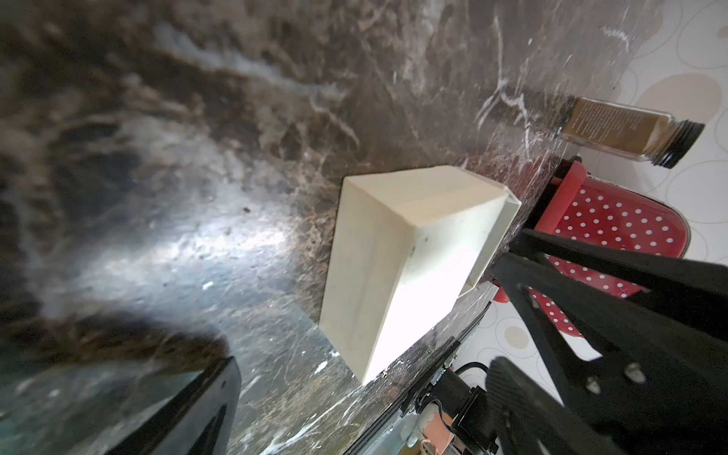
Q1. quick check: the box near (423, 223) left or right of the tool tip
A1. Right.

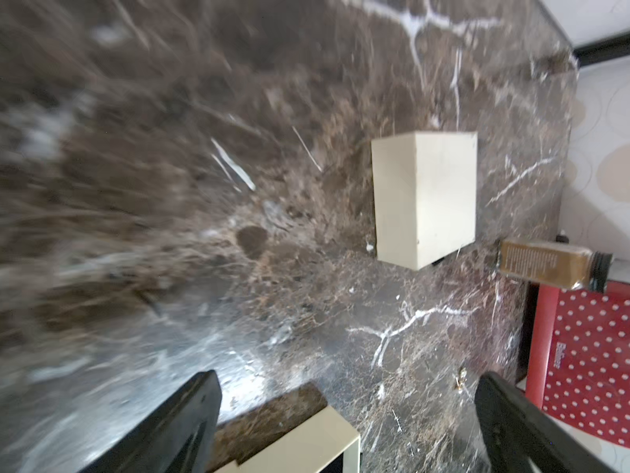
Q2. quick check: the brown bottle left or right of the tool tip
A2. Right.

